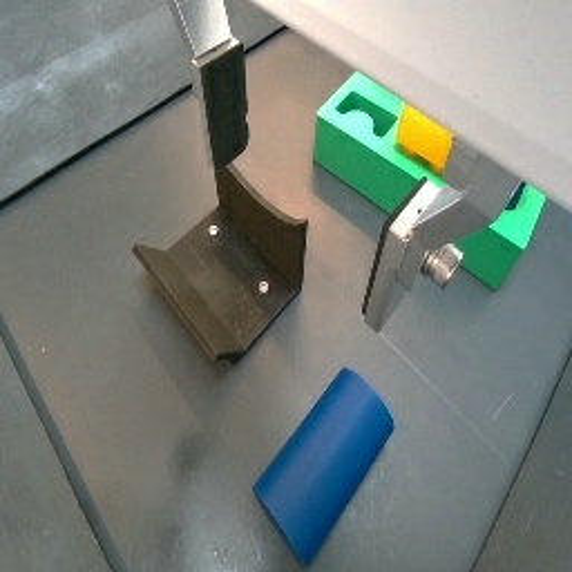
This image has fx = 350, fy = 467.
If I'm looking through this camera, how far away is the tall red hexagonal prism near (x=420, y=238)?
no tall red hexagonal prism in view
What distance is point (x=474, y=479) from the camera at?
27.0 cm
Where along the depth axis is point (x=150, y=282), counting from the camera?
34.9 cm
Locate any fixture and estimate the distance from the camera (centimetres).
(x=226, y=273), 34.5 cm
